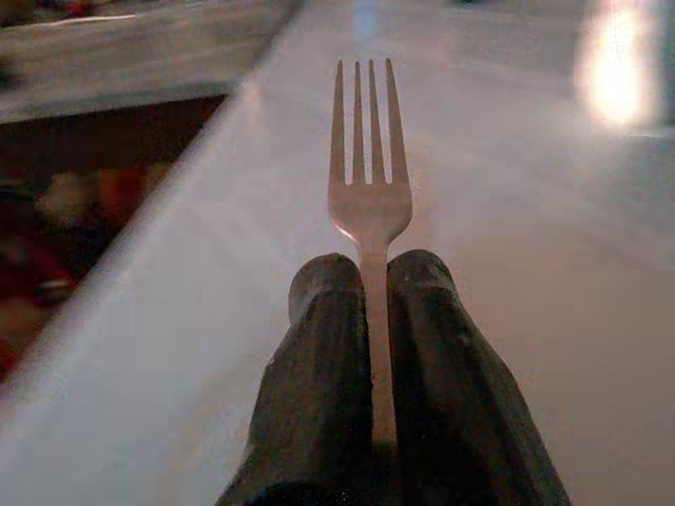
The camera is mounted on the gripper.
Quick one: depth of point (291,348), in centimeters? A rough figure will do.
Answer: Roughly 7 cm from the viewpoint.
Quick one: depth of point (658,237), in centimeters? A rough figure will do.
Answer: Roughly 13 cm from the viewpoint.
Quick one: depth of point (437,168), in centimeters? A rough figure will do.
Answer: Roughly 18 cm from the viewpoint.
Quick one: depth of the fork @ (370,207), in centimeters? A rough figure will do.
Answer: Roughly 12 cm from the viewpoint.
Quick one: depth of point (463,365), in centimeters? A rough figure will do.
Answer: Roughly 6 cm from the viewpoint.
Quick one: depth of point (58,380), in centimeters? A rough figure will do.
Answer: Roughly 13 cm from the viewpoint.
